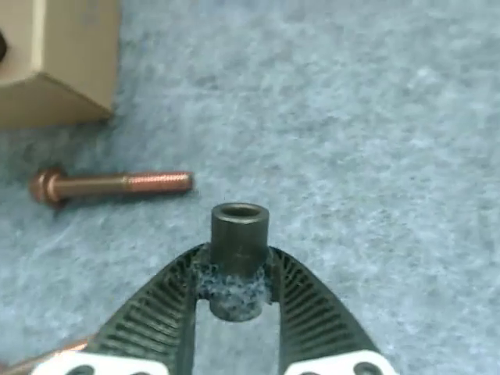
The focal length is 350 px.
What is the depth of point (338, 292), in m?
0.15
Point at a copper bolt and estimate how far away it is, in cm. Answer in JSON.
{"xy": [118, 184], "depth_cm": 16.2}
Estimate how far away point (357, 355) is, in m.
0.08
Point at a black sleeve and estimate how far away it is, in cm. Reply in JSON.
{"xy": [238, 234], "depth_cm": 10.2}
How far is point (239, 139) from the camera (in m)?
0.16
